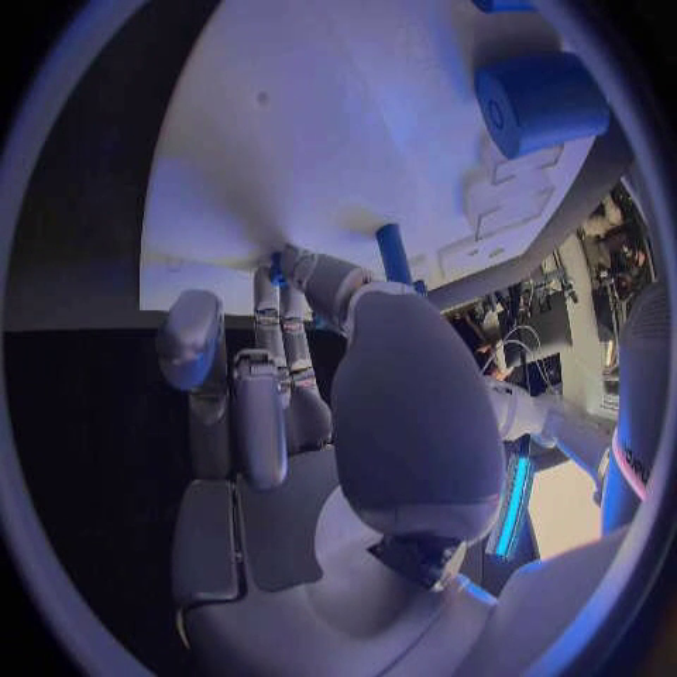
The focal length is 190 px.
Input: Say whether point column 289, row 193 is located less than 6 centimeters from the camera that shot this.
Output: No
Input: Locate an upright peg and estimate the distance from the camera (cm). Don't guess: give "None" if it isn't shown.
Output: column 394, row 254, 11 centimeters
